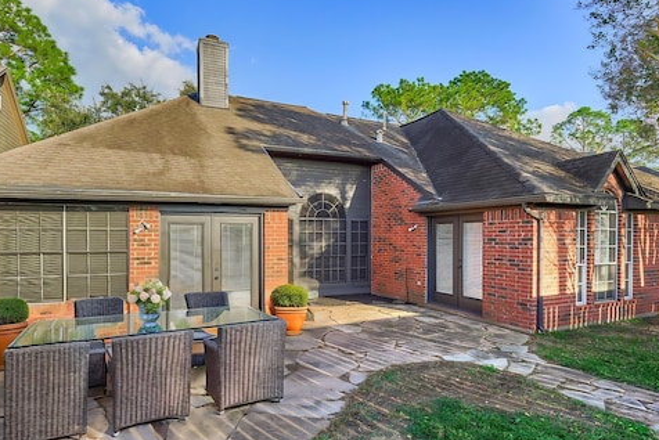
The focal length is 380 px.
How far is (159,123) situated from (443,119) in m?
8.63

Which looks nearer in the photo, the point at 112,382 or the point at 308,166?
the point at 112,382

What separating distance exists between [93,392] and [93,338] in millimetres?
1300

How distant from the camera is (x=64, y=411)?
332cm

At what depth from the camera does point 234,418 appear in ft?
12.6

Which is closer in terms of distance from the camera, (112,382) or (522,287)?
(112,382)

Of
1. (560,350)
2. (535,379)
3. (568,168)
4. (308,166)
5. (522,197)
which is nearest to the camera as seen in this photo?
(535,379)

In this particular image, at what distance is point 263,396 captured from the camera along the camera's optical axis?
4.13 metres

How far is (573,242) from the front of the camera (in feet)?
26.3

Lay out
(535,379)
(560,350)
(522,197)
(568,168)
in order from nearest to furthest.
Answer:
(535,379) → (560,350) → (522,197) → (568,168)

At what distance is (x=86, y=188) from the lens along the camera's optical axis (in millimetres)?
6426

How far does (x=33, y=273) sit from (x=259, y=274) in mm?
3863

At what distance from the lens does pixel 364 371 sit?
17.1 ft

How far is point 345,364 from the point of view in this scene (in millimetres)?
5484

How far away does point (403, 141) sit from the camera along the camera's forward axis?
13.6 m

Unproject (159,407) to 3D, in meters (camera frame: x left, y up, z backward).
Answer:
(1.65, -1.83, -3.62)

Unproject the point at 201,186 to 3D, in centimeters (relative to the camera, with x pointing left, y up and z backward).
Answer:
(249, 64, -748)

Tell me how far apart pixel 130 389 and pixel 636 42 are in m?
10.5

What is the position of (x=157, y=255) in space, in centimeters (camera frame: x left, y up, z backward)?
(325, -68, -718)

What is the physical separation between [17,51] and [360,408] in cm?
2921

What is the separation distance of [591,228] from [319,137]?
7.34 m

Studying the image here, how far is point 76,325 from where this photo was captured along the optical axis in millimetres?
4279

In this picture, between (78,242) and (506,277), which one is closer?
(78,242)
